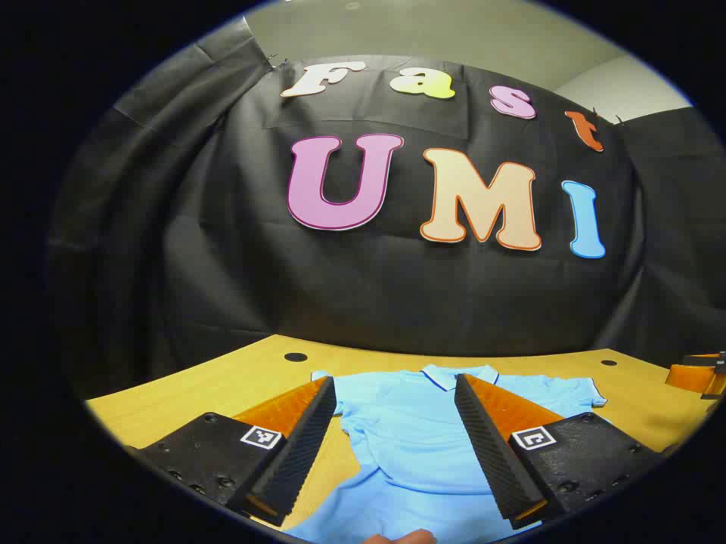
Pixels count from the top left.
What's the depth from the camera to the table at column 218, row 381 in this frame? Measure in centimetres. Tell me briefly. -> 33.3 centimeters.
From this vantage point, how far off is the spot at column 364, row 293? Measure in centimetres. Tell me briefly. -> That's 59.2 centimeters.
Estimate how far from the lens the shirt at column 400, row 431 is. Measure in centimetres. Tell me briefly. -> That's 24.6 centimeters.
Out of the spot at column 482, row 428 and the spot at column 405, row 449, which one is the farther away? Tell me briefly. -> The spot at column 405, row 449 is more distant.
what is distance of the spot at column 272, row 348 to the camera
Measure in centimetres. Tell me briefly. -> About 53.2 centimeters from the camera.
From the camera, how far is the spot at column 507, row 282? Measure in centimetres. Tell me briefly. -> I'd say 54.1 centimeters.
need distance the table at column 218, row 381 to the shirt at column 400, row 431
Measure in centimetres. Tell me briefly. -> approx 31.9 centimeters
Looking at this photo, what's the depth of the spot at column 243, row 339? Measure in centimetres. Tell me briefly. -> 62.7 centimeters, roughly.
